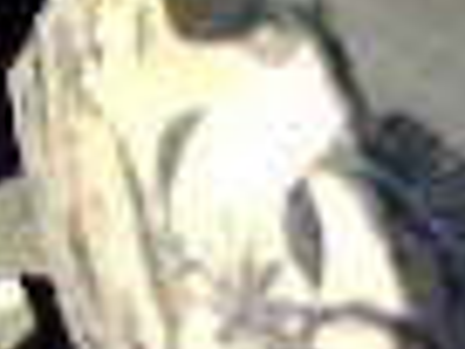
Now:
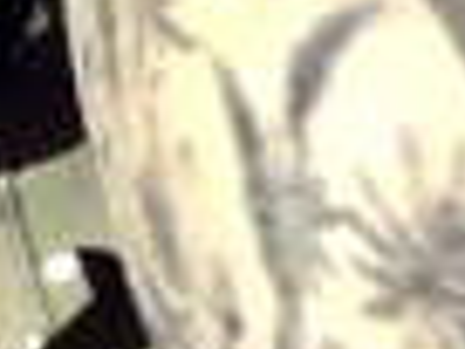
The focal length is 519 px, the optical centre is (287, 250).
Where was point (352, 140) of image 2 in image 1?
[195, 209]
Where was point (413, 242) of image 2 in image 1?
[234, 286]
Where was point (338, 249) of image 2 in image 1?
[196, 290]
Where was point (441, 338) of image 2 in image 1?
out of view
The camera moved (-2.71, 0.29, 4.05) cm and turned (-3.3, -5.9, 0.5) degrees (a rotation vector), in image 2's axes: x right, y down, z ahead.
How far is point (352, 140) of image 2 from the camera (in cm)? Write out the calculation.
In image 1: (195, 209)
Lens distortion: small
With the camera's turn undone = (195, 209) rotated by (3.3, 5.9, -0.5) degrees = (248, 180)
Disparity in x = 248 − 352 = -104 px
Pixels from centre = 248 − 287 = -39 px
Depth = (focal length × move right − pixels from centre × move ahead) / disparity = (519 × (-2.71) − (-39) × 4.05) / (-104) = (-1406.49 − (-157.95)) / (-104) = -1248.54 / (-104) = 12.0 cm
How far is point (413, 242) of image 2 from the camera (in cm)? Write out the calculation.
In image 1: (234, 286)
Lens distortion: small
With the camera's turn undone = (234, 286) rotated by (3.3, 5.9, -0.5) degrees = (288, 256)
Disparity in x = 288 − 413 = -125 px
Pixels from centre = 288 − 287 = 1 px
Depth = (focal length × move right − pixels from centre × move ahead) / disparity = (519 × (-2.71) − 1 × 4.05) / (-125) = (-1406.49 − 4.05) / (-125) = -1410.54 / (-125) = 11.3 cm
